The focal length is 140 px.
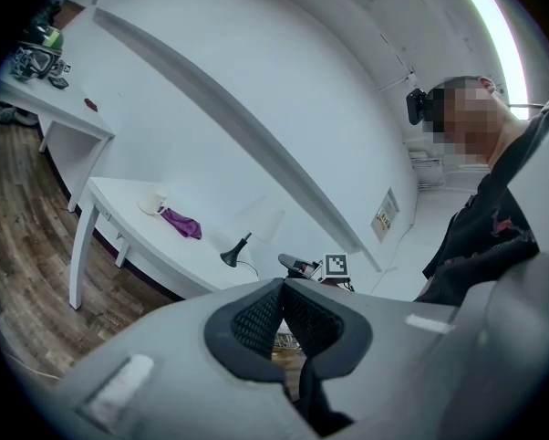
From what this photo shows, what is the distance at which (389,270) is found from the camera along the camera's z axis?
142.6 cm

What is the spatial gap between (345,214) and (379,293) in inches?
48.90

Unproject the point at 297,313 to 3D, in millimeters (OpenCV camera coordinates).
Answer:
(16, 69, 91)

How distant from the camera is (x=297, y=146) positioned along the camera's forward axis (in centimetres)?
83.6

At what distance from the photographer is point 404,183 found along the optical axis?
134.6 cm

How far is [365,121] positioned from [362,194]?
0.729m

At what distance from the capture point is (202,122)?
29.42 inches

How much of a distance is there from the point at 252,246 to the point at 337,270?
2.597 feet

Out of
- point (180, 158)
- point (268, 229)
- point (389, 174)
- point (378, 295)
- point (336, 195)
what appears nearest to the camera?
point (268, 229)

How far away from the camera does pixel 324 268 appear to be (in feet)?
1.019

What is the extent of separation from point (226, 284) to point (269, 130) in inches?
33.48

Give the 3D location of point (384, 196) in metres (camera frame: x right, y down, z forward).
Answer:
(1.175, -0.235, 1.220)

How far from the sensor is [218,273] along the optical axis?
0.486 metres

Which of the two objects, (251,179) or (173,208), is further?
(251,179)

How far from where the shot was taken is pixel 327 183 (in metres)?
0.957

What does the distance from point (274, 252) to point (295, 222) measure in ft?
0.952

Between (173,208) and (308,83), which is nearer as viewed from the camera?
(173,208)

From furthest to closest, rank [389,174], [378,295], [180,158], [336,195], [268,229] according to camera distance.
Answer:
[378,295] > [389,174] > [336,195] > [180,158] > [268,229]

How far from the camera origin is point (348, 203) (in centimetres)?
105.7

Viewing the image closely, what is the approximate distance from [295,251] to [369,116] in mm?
1531

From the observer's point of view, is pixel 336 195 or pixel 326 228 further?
pixel 326 228

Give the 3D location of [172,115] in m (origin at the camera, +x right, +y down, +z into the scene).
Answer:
(-0.700, -0.694, 0.666)

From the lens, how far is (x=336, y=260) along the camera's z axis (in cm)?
31.4
